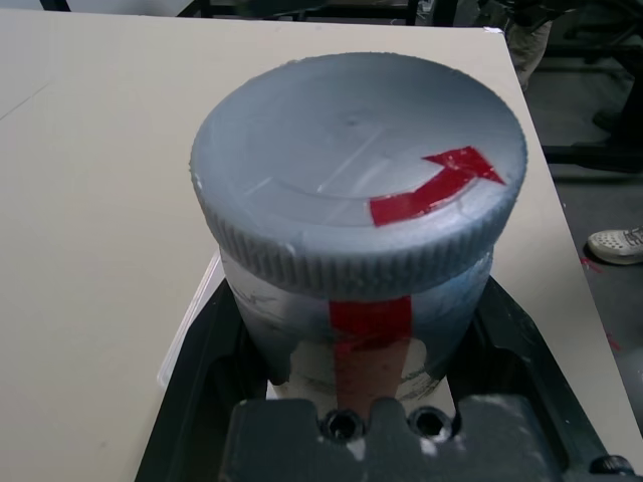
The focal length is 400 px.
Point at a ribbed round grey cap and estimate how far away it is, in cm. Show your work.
Position in the image: (358, 176)
Edges: (192, 176), (522, 176)
Apparent size = 522 - 192 = 330 px
Real size ~ 5.1 cm
Distance from the camera = focal length * real size / apparent size = 400 * 5.1 / 330 = 6.2 cm
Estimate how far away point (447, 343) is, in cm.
8.0
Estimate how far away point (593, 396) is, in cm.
23.2
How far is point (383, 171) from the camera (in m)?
0.060
